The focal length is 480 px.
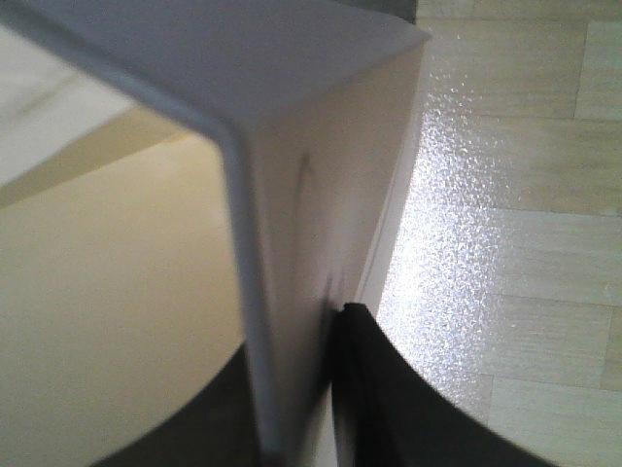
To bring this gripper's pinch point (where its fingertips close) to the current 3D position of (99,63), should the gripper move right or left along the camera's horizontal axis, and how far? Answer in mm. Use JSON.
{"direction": "left", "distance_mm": 25}

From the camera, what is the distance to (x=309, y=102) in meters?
0.066

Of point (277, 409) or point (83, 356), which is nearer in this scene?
point (277, 409)

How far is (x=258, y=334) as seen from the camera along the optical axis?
95mm

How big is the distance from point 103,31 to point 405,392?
0.070m

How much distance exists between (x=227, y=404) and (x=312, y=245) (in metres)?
0.028

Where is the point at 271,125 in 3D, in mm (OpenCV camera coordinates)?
(-5, -10, 55)

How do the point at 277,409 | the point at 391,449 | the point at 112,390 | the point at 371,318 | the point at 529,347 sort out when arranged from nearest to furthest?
1. the point at 391,449
2. the point at 277,409
3. the point at 371,318
4. the point at 112,390
5. the point at 529,347

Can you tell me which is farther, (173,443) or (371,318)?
(371,318)

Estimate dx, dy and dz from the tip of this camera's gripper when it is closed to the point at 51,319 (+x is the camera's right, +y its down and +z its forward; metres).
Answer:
(-0.150, 0.029, 0.159)

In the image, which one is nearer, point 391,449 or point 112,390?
point 391,449

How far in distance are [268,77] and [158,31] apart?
1.7 cm

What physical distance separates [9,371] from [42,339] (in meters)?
0.024

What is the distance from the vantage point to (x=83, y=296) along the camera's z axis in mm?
295

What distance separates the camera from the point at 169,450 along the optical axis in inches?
2.38

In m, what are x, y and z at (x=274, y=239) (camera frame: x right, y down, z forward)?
(-0.005, 0.003, 0.062)

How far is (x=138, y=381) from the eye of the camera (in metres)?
0.251

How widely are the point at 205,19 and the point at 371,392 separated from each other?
6.6 centimetres

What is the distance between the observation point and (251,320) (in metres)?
0.090

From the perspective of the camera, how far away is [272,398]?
0.081 m

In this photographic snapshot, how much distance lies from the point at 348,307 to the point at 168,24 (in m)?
0.070

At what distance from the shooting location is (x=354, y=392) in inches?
3.47

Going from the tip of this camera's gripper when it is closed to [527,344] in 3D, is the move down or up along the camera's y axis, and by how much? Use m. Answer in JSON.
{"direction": "down", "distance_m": 0.138}

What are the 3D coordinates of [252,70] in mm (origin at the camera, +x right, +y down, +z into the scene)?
(-8, -20, 67)

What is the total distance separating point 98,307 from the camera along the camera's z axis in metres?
0.288

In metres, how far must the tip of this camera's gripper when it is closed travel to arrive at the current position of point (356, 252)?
0.030

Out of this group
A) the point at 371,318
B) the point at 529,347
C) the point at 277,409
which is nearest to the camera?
the point at 277,409
